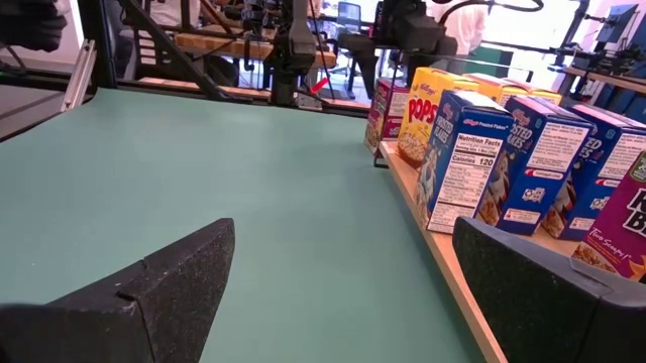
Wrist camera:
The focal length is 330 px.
Question: How far ahead of the fingertips is the blue cereal box located at (471,127), measured along the gripper's pointing direction?
(A) 17.1 cm
(B) 11.1 cm
Answer: A

Question: Teleop question: on the wrist feed, do I drive up or down to aim at the yellow box located at (434,80)?
(A) down
(B) up
Answer: B

Question: How much must you move, and which ways, to put your fingers on the pink box located at (611,248)?
(A) 19.1 cm left, 6.9 cm up, 10.5 cm forward
(B) 19.1 cm right, 6.9 cm up, 10.5 cm forward
(C) 19.1 cm left, 6.9 cm down, 10.5 cm forward
(D) 19.1 cm right, 6.9 cm down, 10.5 cm forward
Answer: D

Question: In the image from the wrist camera, what shift lines the gripper up on the blue cereal box located at (471,127)?
(A) 10.8 cm left, 0.3 cm up
(B) 10.8 cm right, 0.3 cm up
Answer: B

Question: how far do I still have to push forward to be even with the shelf board located at (405,174)
(A) 49.6 cm
(B) 31.6 cm
(C) 77.9 cm
Answer: B

Question: How far apart sideways are the gripper tips and the yellow box located at (434,80), and in what direction?
(A) 11.6 cm left
(B) 11.6 cm right
Answer: B

Question: Along the direction of approach, how far does the yellow box located at (434,80) lie ahead of the tips?
(A) 30.7 cm
(B) 57.5 cm
Answer: A

Question: Lateral offset, tool tip to the shelf board located at (405,174)?
(A) 9.4 cm left
(B) 9.4 cm right
Answer: B

